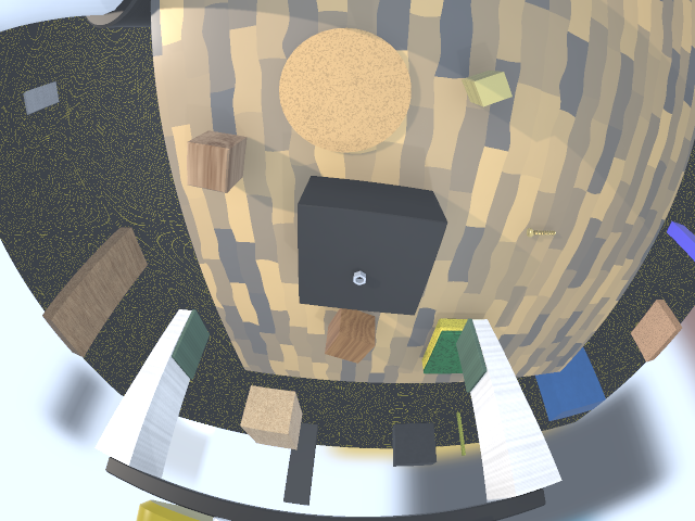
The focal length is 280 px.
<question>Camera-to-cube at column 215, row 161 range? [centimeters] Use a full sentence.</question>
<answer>The camera is separated from the cube at column 215, row 161 by 19.1 centimetres.</answer>
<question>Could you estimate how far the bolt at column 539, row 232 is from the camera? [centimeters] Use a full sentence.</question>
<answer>In this image, the depth of the bolt at column 539, row 232 is roughly 24.5 centimetres.</answer>
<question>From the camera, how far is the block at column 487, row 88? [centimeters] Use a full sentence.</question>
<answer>The block at column 487, row 88 has a depth from the camera of 15.4 centimetres.</answer>
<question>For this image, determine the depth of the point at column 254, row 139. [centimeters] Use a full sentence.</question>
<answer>Measured from the camera, the point at column 254, row 139 is 21.6 centimetres away.</answer>
